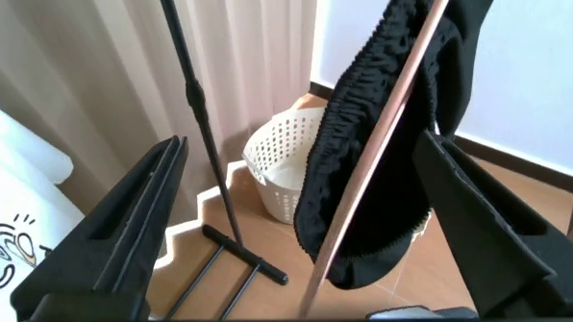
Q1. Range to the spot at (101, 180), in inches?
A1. 30.2in

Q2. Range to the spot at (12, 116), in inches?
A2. 20.8in

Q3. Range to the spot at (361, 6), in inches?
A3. 53.8in

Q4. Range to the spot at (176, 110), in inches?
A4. 40.0in

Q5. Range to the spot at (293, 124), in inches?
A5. 52.0in

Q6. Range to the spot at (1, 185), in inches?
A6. 17.3in

